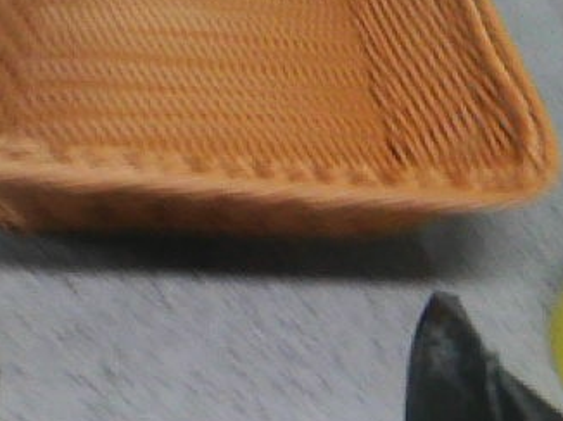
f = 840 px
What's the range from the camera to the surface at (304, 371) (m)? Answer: 0.310
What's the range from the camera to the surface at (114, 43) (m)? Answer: 0.411
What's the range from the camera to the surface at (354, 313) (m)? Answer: 0.334
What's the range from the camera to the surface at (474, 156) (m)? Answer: 0.347
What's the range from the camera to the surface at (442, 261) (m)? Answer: 0.362
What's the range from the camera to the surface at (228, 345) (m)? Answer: 0.312
